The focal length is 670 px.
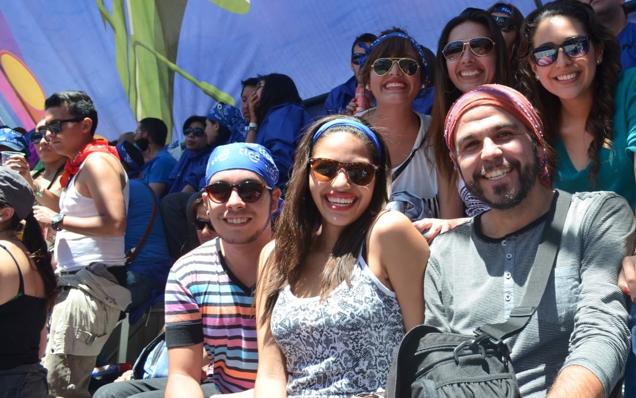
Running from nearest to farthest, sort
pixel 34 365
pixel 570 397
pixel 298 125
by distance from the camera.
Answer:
pixel 570 397
pixel 34 365
pixel 298 125

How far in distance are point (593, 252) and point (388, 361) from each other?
778 mm

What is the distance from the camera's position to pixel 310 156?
8.80 feet

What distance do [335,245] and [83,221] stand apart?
2428 millimetres

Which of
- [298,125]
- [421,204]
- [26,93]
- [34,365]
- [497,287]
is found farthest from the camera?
[26,93]

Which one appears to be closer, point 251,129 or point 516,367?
point 516,367

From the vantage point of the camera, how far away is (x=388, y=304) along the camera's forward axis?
7.76 feet

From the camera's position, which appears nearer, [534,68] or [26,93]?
[534,68]

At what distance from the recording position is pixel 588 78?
2.77 metres

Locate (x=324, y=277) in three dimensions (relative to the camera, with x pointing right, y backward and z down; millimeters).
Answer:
(23, -2443, 285)

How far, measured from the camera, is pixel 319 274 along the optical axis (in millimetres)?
2508

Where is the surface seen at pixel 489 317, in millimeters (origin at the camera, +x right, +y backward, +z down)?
(540, -2104, 371)

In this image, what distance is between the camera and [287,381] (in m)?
2.47

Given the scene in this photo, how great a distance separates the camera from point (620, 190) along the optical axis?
2.67 metres

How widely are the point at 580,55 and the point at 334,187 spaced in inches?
46.6

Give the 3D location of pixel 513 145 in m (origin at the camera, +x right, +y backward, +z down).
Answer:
(0.66, -2.26, -0.18)

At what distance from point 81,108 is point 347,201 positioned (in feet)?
10.0

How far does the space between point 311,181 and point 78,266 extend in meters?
2.50

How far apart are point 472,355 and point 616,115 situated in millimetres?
1344

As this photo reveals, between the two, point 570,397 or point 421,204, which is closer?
point 570,397

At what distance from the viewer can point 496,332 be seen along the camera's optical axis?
1.95 meters

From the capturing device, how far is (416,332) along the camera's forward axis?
6.65ft

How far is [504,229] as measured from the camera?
2.25 metres
